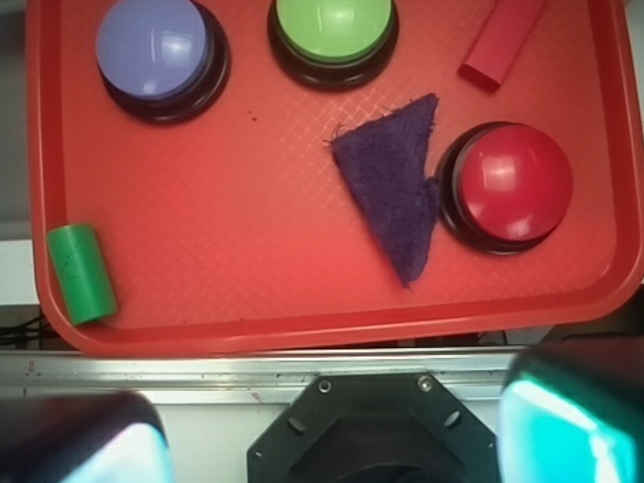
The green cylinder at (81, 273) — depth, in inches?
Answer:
~11.1 inches
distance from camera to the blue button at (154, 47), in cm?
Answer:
~28.2 centimeters
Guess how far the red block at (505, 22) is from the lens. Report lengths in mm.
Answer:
~305 millimeters
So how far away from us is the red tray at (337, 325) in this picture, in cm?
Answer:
~29.5 centimeters
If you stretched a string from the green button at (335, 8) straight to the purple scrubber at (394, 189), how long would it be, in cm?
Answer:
~11.7 centimeters
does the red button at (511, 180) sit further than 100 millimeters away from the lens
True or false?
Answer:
true
